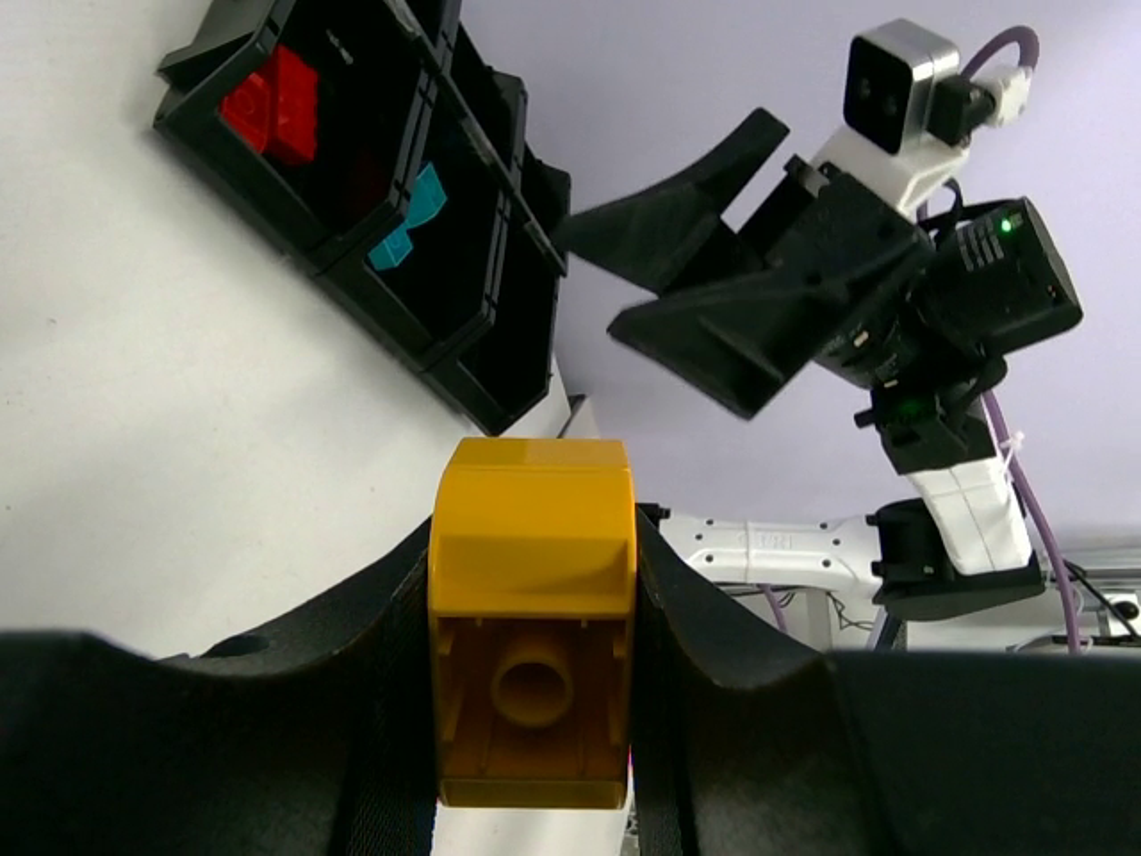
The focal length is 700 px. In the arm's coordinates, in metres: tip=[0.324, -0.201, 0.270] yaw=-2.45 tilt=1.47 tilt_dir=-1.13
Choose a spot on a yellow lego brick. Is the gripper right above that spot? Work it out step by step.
Yellow lego brick: pixel (532, 625)
Spot straight below the gripper: left of the image
Offset right in the image: about -0.027 m (as if seen from straight overhead; perspective puts the point's pixel right of the landing spot)
Offset up in the image: about -0.027 m
Image right, in the arm's axes = (cos(yaw), sin(yaw)) = (cos(-2.45), sin(-2.45)) = (-0.770, -0.638)
Image up, in the arm's axes = (-sin(yaw), cos(yaw)) = (0.638, -0.770)
Move = offset right * image right + offset up * image up = -0.027 * (-0.770, -0.638) + (-0.027) * (0.638, -0.770) = (0.004, 0.038) m
Goal = tip + move = (0.324, -0.201) + (0.004, 0.038) = (0.328, -0.163) m
Length of the move = sqrt(0.004^2 + 0.038^2) = 0.038 m
Lined up (within 0.02 m)? 0.038 >= 0.02, so no
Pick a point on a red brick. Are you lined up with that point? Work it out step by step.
Red brick: pixel (271, 107)
Spot straight below the gripper: left of the image
Offset right in the image: about 0.080 m
Offset up in the image: about 0.308 m
Image right, in the arm's axes = (cos(yaw), sin(yaw)) = (cos(-2.45), sin(-2.45)) = (-0.770, -0.638)
Image up, in the arm's axes = (-sin(yaw), cos(yaw)) = (0.638, -0.770)
Move = offset right * image right + offset up * image up = 0.080 * (-0.770, -0.638) + 0.308 * (0.638, -0.770) = (0.135, -0.288) m
Goal = tip + move = (0.324, -0.201) + (0.135, -0.288) = (0.459, -0.489) m
Length of the move = sqrt(0.135^2 + (-0.288)^2) = 0.318 m
Lined up (within 0.02 m)? 0.318 >= 0.02, so no
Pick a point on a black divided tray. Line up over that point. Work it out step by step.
Black divided tray: pixel (467, 384)
Spot straight below the gripper: left of the image
Offset right in the image: about 0.306 m
Offset up in the image: about 0.223 m
Image right, in the arm's axes = (cos(yaw), sin(yaw)) = (cos(-2.45), sin(-2.45)) = (-0.770, -0.638)
Image up, in the arm's axes = (-sin(yaw), cos(yaw)) = (0.638, -0.770)
Move = offset right * image right + offset up * image up = 0.306 * (-0.770, -0.638) + 0.223 * (0.638, -0.770) = (-0.093, -0.367) m
Goal = tip + move = (0.324, -0.201) + (-0.093, -0.367) = (0.231, -0.568) m
Length of the move = sqrt((-0.093)^2 + (-0.367)^2) = 0.379 m
Lined up to begin with (within 0.02 m)? 0.379 >= 0.02, so no
